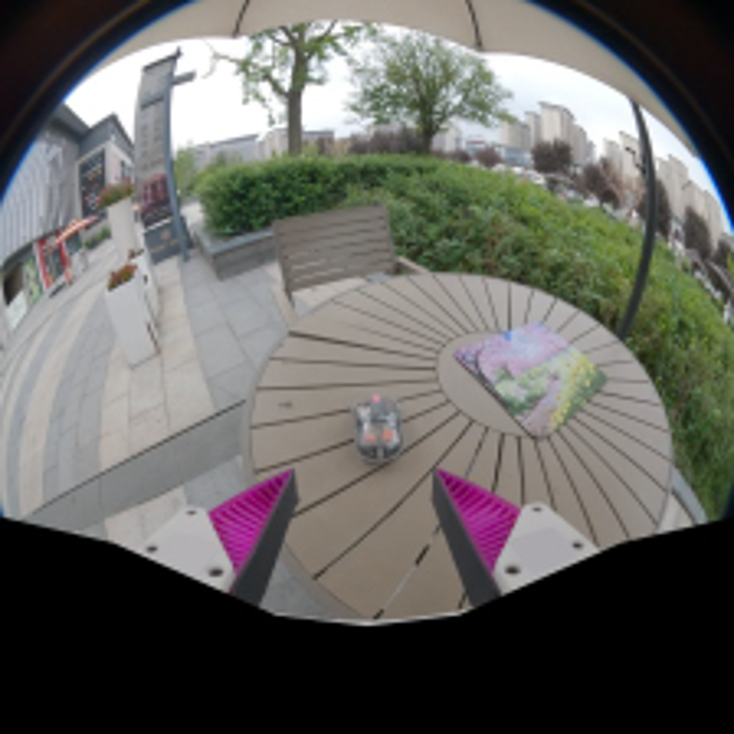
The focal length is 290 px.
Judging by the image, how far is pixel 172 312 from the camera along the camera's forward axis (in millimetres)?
2317

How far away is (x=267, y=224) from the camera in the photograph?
299.6 centimetres

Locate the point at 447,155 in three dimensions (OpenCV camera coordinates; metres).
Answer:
(1.777, -4.681, 4.903)

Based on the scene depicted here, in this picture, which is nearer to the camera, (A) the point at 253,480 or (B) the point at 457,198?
(A) the point at 253,480

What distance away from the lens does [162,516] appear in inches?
36.11

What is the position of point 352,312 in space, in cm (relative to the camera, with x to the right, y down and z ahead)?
(-3.2, -11.1, 59.4)

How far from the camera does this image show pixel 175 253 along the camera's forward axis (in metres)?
3.868

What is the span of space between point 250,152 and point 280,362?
17.060 ft

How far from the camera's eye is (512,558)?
0.209 ft

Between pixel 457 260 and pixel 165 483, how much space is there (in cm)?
251.7

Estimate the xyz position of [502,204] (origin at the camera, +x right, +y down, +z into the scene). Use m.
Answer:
(1.260, -1.498, 2.134)

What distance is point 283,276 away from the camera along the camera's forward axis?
1049mm

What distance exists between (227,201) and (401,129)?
177.53 inches

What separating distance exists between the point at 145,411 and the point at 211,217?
2.545 metres

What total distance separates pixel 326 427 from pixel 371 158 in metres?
4.121

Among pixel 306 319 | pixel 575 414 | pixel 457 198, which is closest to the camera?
pixel 575 414

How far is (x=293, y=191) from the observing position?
9.569ft

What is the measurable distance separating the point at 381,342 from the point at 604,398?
0.438m

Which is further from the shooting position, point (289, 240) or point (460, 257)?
point (460, 257)

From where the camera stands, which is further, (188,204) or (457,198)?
(188,204)

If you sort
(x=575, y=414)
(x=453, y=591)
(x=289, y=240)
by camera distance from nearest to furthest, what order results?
(x=453, y=591)
(x=575, y=414)
(x=289, y=240)

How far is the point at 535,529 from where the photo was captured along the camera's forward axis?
0.249 feet

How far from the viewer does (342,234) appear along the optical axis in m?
1.088
